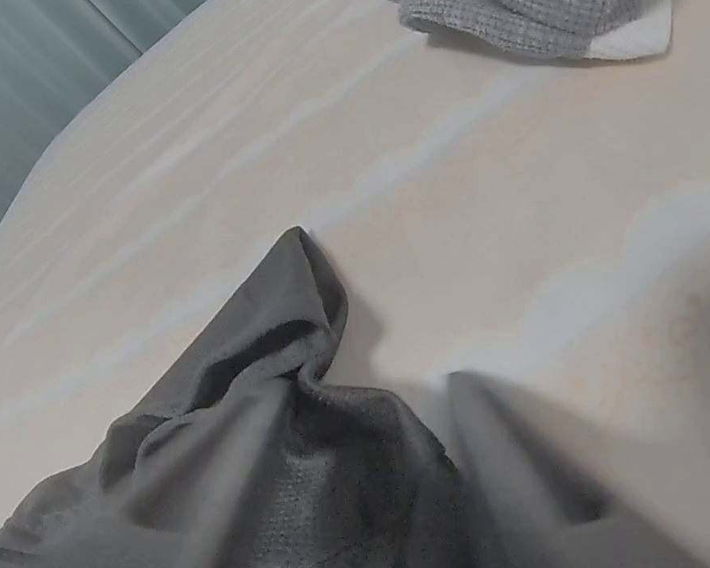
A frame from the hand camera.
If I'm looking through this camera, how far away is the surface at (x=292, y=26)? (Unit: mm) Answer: 284 mm
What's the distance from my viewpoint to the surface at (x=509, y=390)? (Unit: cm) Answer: 8.7 cm
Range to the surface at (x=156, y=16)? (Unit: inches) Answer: 41.8 in
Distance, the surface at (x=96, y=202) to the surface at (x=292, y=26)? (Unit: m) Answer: 0.232 m
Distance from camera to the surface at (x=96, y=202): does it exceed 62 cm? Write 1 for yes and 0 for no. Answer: 0
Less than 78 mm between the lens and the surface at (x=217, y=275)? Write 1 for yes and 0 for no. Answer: 0
